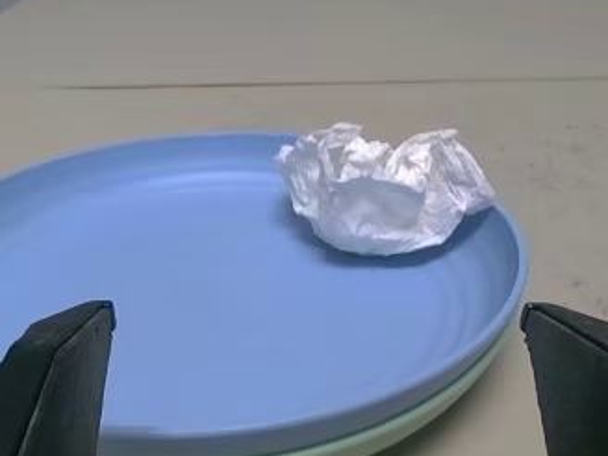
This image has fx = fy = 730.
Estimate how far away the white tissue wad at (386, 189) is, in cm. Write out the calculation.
Real size: about 6.7 cm
Endpoints: (288, 189), (492, 189)
Size in the image = 492 - 288 = 204 px
Depth = focal length * real size / size in the image = 730 * 6.7 / 204 = 24.0 cm
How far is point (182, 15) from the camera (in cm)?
64.5
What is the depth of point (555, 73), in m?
0.459
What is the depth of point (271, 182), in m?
0.303
